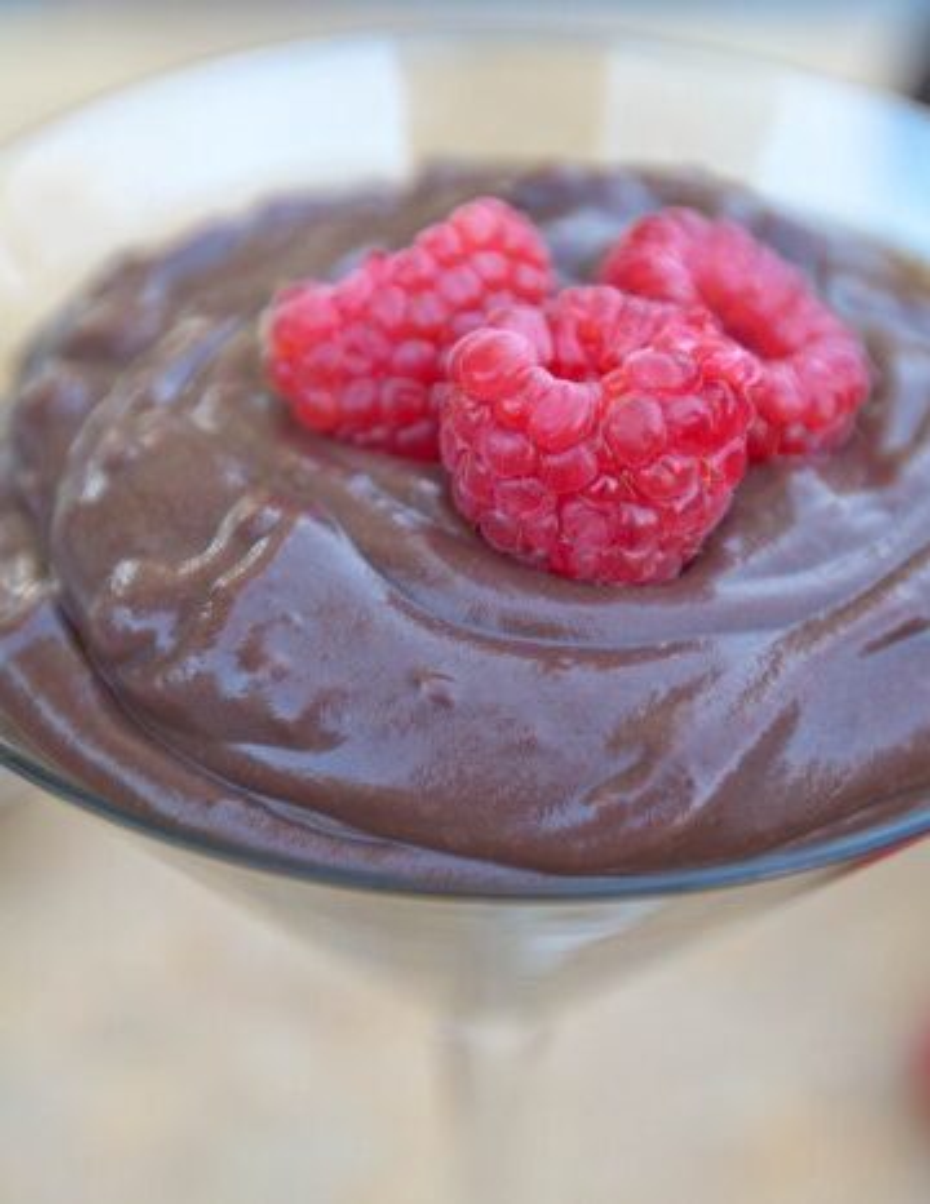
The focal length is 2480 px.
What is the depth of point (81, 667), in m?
0.168
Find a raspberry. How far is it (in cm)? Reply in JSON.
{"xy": [598, 432], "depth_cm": 16.0}
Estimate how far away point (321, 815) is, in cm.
15.9
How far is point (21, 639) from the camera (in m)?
0.170
